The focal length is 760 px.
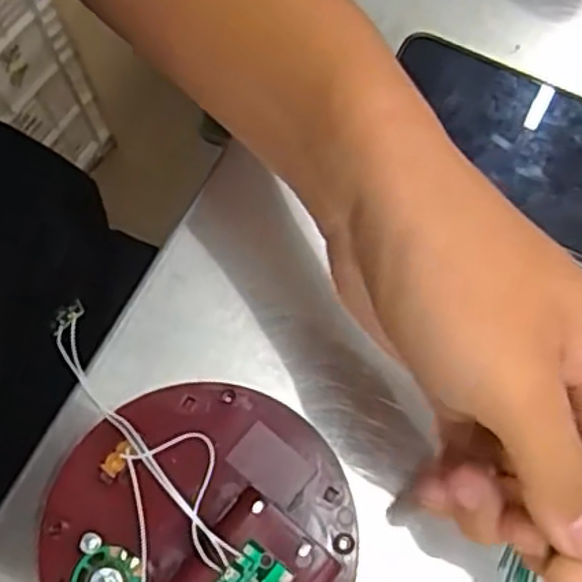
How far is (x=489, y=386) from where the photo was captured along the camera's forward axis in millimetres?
199

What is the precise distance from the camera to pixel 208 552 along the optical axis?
0.28m

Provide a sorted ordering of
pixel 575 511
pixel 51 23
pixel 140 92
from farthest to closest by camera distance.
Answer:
1. pixel 140 92
2. pixel 51 23
3. pixel 575 511

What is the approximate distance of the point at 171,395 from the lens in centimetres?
31.8

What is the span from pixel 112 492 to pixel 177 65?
174mm

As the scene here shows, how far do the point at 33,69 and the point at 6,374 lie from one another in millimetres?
691

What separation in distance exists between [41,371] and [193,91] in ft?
0.51

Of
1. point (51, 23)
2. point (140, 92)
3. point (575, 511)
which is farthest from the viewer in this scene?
point (140, 92)

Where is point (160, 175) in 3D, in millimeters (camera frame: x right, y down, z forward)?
(-205, -181, 1204)

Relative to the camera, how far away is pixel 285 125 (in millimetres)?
257

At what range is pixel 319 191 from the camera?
0.787ft

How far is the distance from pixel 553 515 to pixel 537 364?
0.05m

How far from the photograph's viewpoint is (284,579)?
0.914 ft

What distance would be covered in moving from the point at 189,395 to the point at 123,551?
0.07 metres

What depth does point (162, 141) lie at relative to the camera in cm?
117.7

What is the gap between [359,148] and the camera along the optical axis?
8.59 inches

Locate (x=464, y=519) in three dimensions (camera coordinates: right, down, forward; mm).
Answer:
(56, 73, 242)

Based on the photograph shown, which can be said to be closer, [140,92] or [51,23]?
[51,23]

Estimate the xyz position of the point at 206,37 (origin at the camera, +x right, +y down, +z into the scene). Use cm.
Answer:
(-3.2, -9.6, 29.0)

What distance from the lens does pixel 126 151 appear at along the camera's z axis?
1193 millimetres

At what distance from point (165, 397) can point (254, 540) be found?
7.1 centimetres

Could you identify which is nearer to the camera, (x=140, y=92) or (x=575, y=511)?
(x=575, y=511)
